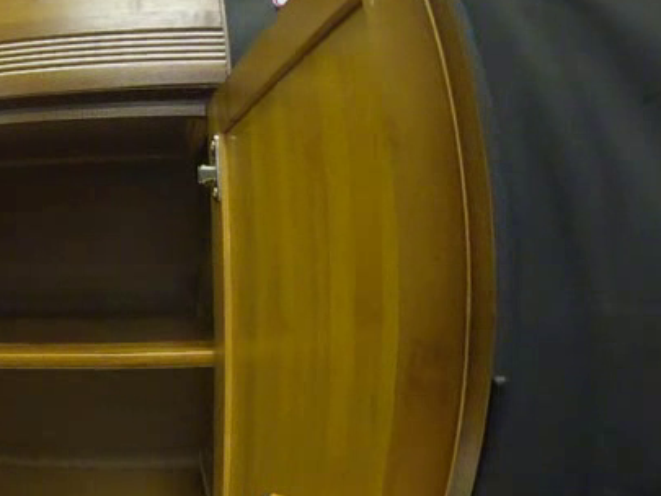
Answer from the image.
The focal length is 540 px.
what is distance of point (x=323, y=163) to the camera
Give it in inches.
9.5 in.
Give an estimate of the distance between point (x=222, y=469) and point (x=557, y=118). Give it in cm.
Best guess: 96.8 cm.
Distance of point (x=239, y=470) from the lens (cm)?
Maybe 38.9 cm.
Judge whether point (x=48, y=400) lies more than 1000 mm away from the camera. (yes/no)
No
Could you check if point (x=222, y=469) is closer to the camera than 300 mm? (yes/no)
No
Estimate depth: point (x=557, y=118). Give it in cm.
Its depth is about 99.6 cm.
